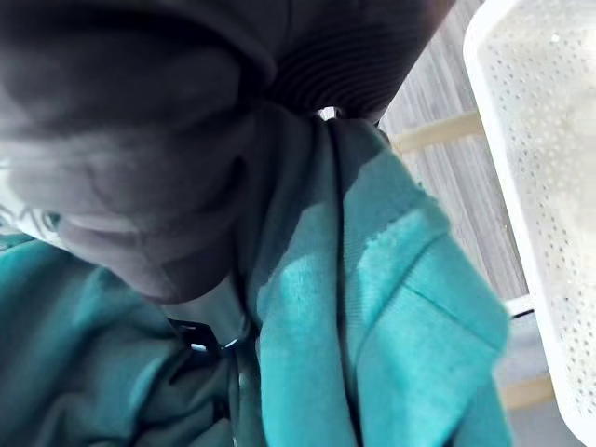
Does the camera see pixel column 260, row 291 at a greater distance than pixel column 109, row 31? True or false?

true

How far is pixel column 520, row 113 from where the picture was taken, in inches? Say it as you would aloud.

ten inches

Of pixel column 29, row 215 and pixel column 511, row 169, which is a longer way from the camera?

pixel column 511, row 169

